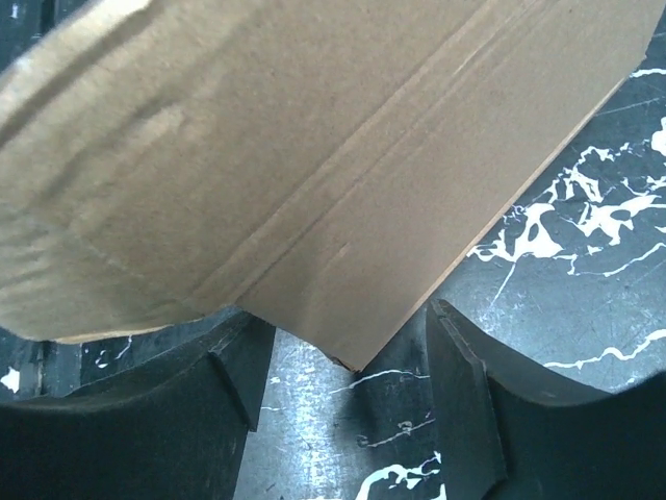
Guess how far pixel (157, 425) is from the lens. Answer in a sentence.
Pixel (157, 425) sits about 6.6 centimetres away.
Using depth, how far is pixel (246, 240) from pixel (311, 216)? Tell me briefly.
~1.6 centimetres
Find the distance between pixel (246, 240) and the camera. Answer in a sentence.
I'd estimate 9.0 centimetres.
What is the Euclidean distance between pixel (155, 250) and pixel (291, 458)? Answer in a sentence.
I get 16.4 centimetres.
